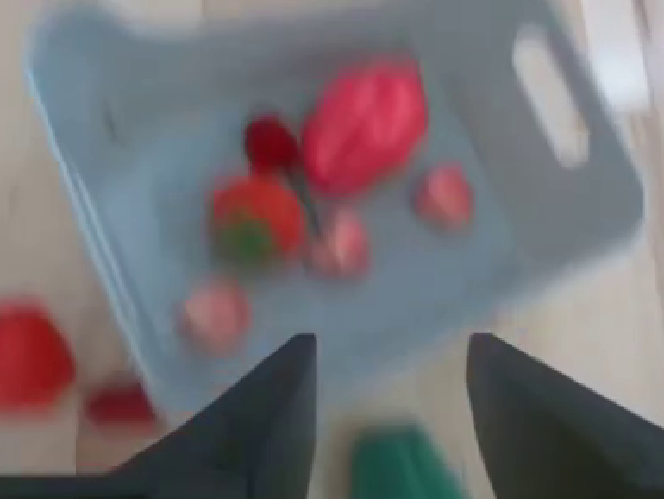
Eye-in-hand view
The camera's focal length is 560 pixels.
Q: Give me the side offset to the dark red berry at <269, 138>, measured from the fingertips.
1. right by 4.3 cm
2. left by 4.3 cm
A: 2
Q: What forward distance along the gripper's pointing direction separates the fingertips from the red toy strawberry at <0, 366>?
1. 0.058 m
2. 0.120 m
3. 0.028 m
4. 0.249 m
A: 1
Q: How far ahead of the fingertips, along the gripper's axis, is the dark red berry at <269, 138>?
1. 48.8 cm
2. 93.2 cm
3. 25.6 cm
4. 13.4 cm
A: 4
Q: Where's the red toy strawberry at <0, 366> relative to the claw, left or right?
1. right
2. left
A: 2
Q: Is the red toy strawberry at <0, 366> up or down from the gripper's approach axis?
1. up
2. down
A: 2
